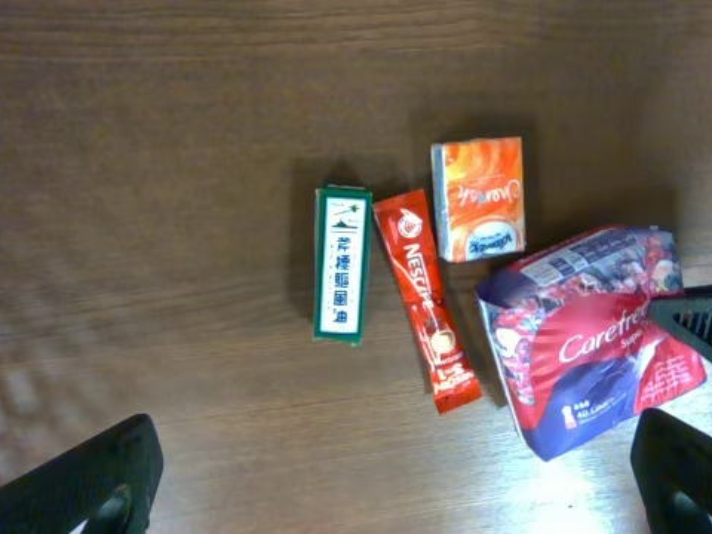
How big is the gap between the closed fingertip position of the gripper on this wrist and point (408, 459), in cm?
28.6

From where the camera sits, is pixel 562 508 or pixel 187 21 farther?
pixel 562 508

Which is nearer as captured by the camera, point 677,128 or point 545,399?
point 545,399

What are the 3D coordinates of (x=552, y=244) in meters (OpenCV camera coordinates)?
(0.140, -0.016, 0.332)

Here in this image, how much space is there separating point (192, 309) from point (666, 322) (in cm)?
29.8

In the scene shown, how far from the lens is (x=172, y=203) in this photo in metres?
0.310

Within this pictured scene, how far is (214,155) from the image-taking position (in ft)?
1.004

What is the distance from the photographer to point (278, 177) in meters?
0.311

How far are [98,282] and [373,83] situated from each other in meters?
0.213

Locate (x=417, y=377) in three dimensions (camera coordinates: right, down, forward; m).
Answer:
(0.045, 0.080, 0.345)

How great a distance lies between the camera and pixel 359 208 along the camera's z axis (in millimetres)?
292

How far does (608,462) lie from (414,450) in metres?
0.163

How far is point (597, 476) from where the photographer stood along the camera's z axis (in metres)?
0.373

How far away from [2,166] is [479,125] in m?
0.291

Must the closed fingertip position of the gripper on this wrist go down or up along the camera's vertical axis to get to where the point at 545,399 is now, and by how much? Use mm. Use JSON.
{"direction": "down", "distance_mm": 48}

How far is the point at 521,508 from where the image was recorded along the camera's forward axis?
1.226 feet

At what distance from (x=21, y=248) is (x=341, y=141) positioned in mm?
206

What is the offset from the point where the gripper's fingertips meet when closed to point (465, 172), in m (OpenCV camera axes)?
(0.059, -0.091, 0.195)

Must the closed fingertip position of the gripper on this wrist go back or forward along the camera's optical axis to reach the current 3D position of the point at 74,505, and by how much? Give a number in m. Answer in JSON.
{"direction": "back", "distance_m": 0.020}

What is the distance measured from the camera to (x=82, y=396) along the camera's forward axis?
1.086ft

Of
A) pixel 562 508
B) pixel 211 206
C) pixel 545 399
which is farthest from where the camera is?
pixel 562 508

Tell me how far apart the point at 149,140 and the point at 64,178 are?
0.055m

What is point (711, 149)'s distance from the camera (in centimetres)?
32.6

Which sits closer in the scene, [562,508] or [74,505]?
[74,505]

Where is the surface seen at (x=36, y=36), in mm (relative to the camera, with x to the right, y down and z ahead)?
(-180, -130, 288)

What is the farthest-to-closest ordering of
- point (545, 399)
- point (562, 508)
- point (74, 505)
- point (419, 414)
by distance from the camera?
point (562, 508), point (419, 414), point (545, 399), point (74, 505)

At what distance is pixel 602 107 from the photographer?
1.034 feet
